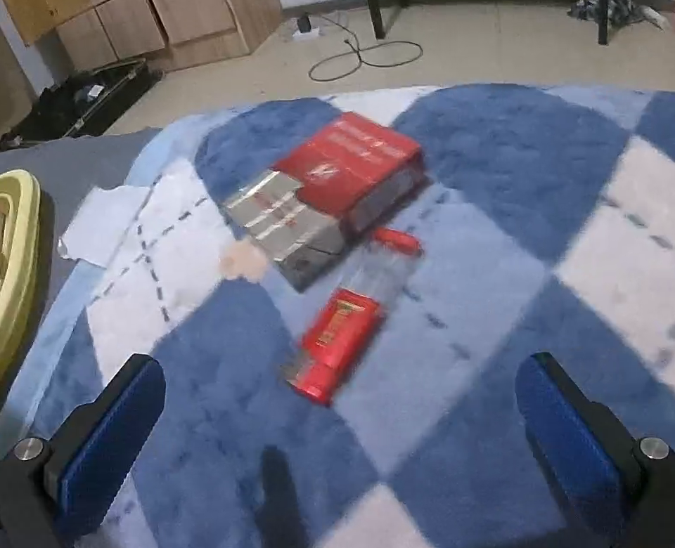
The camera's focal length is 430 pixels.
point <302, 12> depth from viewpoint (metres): 1.94
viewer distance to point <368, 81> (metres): 1.41
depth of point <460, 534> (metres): 0.12
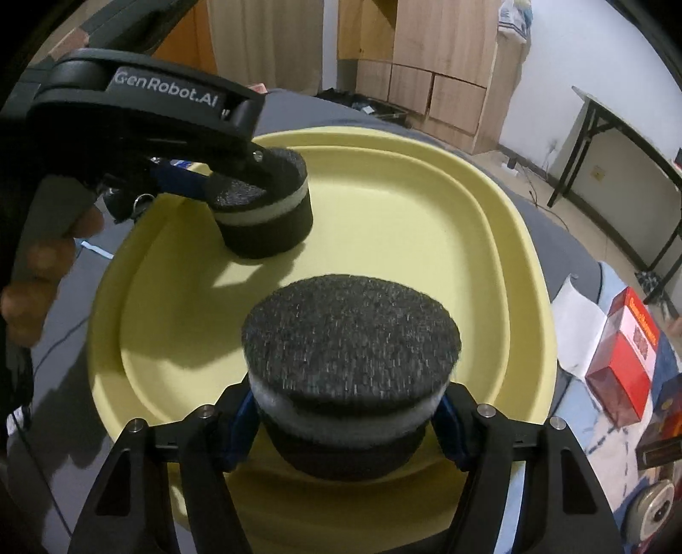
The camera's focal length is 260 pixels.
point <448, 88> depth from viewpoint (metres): 1.23
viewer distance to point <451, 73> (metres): 1.14
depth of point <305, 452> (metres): 0.07
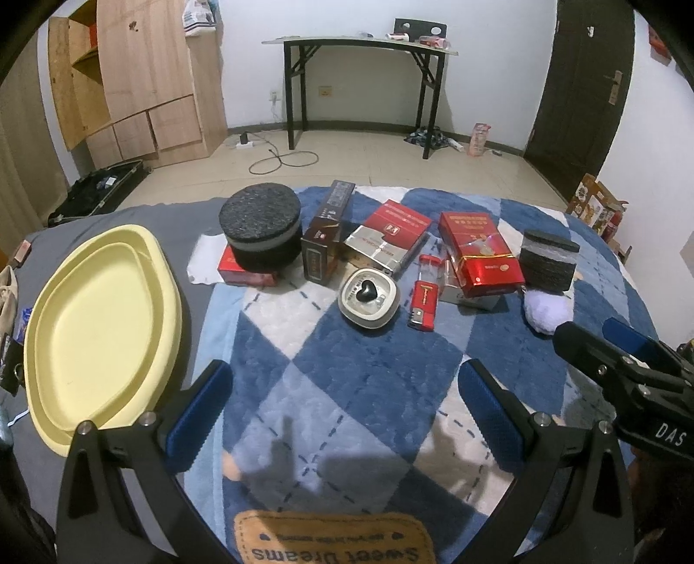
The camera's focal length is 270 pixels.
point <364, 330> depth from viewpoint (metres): 0.23
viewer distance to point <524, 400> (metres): 0.18
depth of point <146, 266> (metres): 0.24
